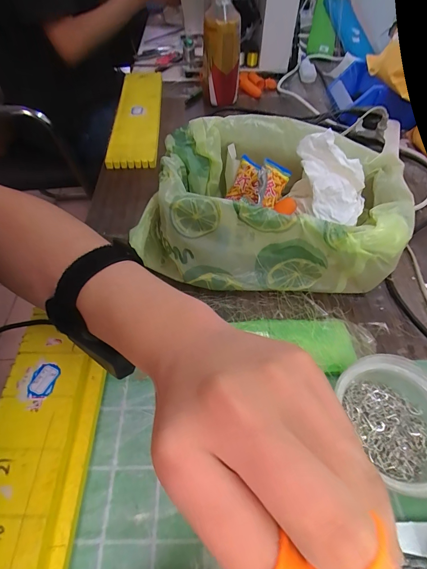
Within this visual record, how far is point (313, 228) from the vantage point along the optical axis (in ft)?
0.977

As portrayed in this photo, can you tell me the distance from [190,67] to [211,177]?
51.8 centimetres

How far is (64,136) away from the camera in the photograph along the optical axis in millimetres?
774

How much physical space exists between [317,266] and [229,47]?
0.479 metres

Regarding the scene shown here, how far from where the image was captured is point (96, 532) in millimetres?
238

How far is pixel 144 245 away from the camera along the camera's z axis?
39.8cm

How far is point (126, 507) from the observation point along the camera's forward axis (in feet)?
0.810

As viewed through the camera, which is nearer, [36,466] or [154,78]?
[36,466]

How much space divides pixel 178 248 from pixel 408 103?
487 millimetres

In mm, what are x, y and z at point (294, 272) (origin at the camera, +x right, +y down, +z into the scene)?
(91, -13, 347)

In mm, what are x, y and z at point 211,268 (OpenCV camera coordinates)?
(-3, -17, 336)

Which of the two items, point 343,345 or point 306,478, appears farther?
point 343,345

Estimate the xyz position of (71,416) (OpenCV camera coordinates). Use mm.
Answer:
(-121, 112, 266)

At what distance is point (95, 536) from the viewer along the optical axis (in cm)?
23.6

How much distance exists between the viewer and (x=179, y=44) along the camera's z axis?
86.4 cm

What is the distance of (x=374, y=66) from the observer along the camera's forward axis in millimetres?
558

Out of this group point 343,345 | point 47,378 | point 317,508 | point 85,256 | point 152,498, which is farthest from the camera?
point 343,345

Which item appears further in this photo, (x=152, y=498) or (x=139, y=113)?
(x=139, y=113)

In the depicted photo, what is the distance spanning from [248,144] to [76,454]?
1.191ft

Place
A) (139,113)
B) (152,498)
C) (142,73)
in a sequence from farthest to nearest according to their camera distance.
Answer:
1. (142,73)
2. (139,113)
3. (152,498)

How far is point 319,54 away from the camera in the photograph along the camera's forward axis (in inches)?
30.76

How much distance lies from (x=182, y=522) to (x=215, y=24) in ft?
2.318

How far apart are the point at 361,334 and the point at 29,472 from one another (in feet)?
1.068
